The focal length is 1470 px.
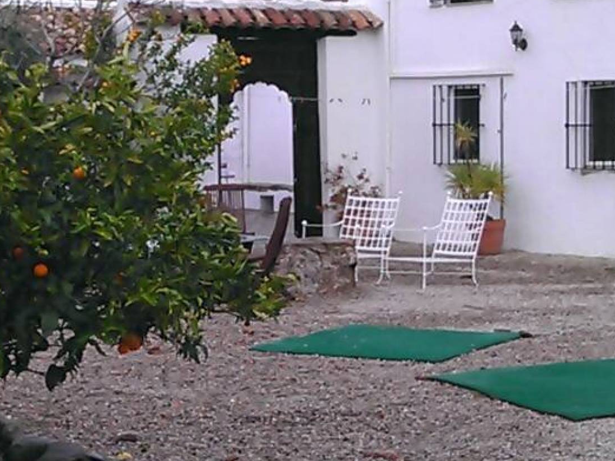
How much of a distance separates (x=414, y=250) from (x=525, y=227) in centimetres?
126

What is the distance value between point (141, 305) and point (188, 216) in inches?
17.3

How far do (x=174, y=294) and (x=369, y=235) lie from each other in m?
9.57

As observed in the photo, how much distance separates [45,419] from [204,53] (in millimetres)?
8564

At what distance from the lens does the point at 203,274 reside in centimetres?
570

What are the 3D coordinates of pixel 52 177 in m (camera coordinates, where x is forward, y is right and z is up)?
(5.47, -0.96, 0.20)

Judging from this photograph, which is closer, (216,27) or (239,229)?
(239,229)

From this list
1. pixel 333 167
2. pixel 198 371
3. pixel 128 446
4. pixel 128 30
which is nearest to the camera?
pixel 128 446

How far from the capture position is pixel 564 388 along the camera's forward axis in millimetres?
8440

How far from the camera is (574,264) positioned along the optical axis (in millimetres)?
15466

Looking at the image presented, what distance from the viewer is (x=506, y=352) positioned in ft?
32.4

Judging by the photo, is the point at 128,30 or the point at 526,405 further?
the point at 128,30

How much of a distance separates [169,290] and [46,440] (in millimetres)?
1822

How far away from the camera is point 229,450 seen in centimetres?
714

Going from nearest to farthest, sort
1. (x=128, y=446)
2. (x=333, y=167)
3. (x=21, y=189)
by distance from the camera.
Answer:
(x=21, y=189) → (x=128, y=446) → (x=333, y=167)

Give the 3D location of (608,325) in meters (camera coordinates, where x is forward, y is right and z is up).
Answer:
(11.16, 2.24, -0.71)

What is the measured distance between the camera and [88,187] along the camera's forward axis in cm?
553

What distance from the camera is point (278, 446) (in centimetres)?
720

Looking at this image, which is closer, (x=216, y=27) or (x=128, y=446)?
(x=128, y=446)

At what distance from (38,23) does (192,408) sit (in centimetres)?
821

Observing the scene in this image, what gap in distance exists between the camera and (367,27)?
17550 millimetres

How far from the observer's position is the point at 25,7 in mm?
15642

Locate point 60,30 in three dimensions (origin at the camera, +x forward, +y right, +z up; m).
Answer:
(15.52, -2.63, 2.13)
